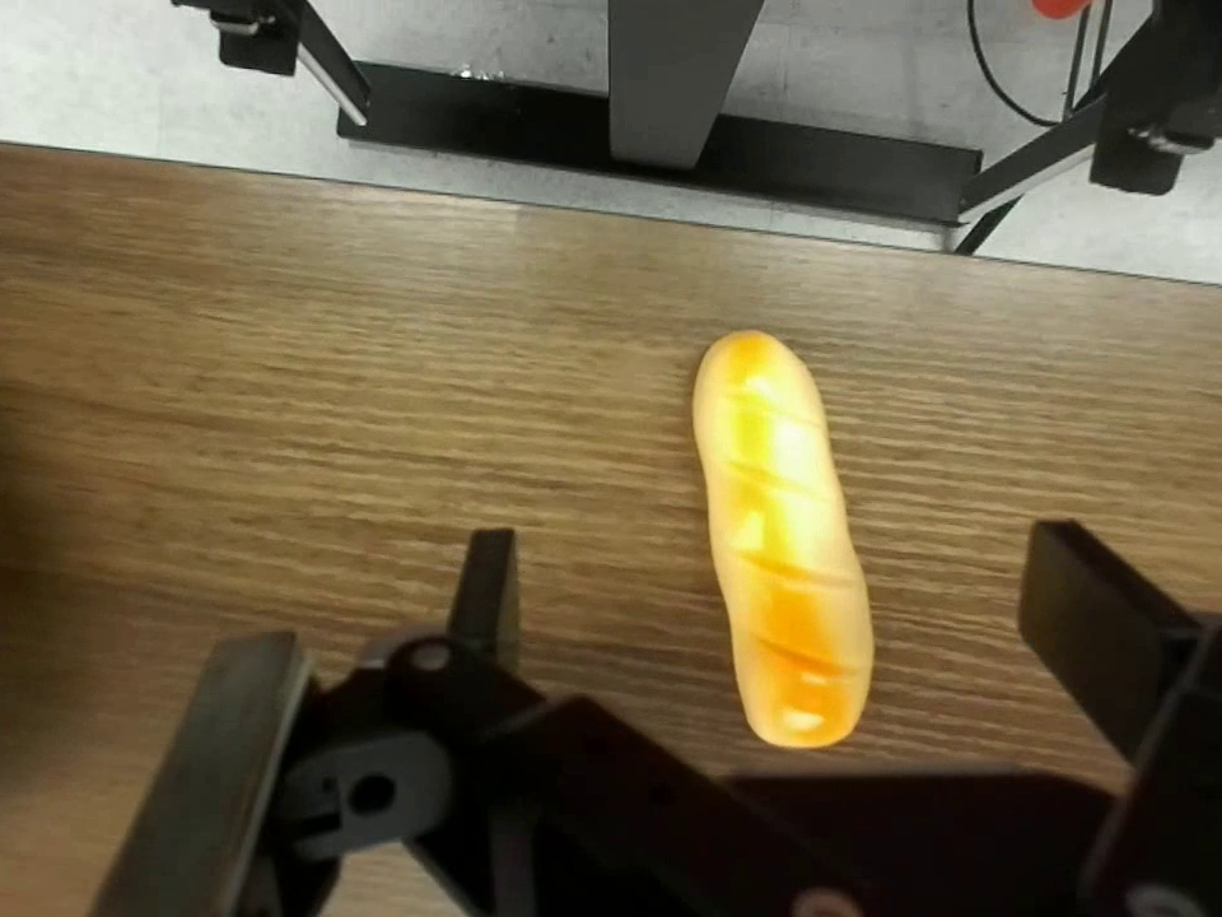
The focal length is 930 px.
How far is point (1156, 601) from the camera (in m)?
0.13
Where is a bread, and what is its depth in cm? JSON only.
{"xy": [779, 530], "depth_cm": 23.3}
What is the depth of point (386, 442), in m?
0.26
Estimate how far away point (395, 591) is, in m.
0.26
